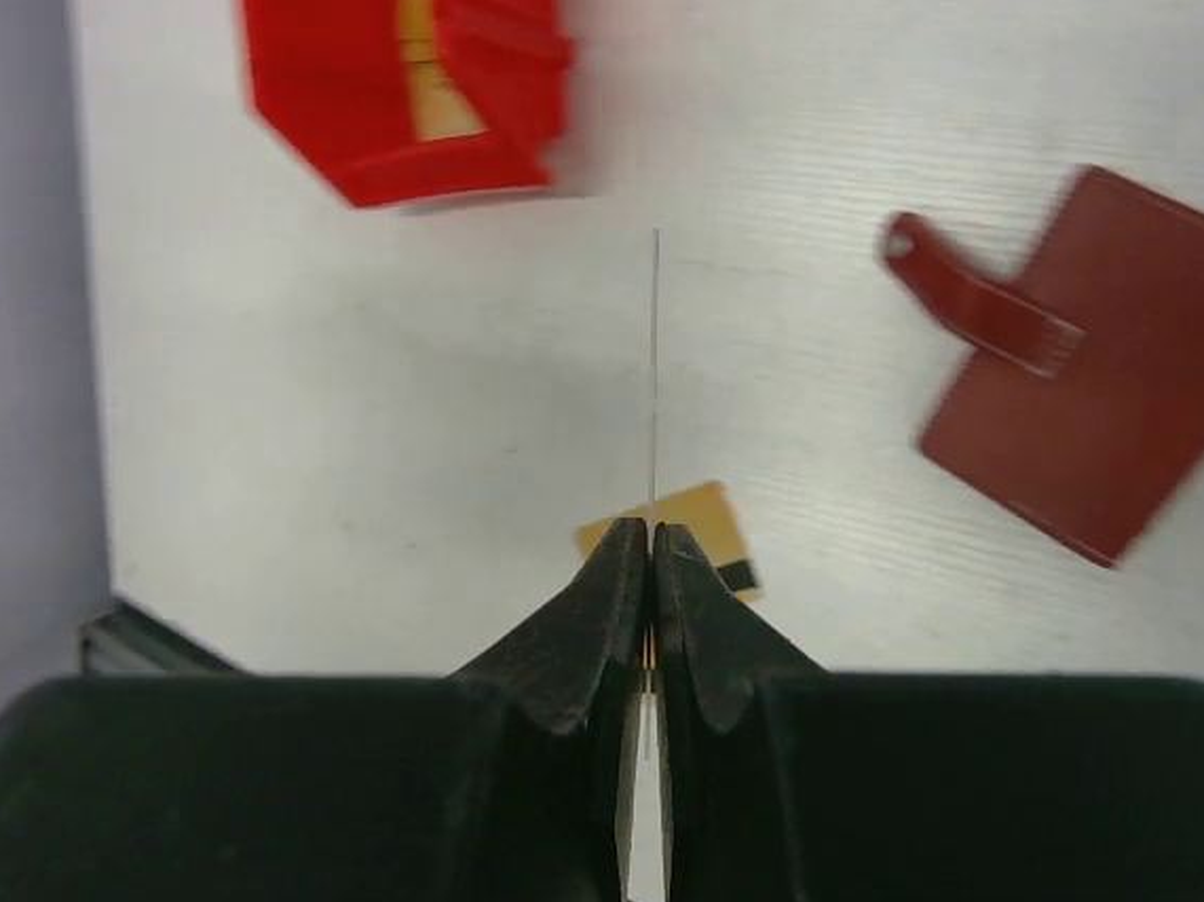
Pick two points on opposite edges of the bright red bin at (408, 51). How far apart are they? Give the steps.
Actual size: about 13.3 cm
Edges: (250, 66), (569, 66)
Size in the image = 569 - 250 = 319 px
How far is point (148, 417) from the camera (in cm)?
58.4
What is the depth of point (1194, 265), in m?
0.23
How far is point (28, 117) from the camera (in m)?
0.58
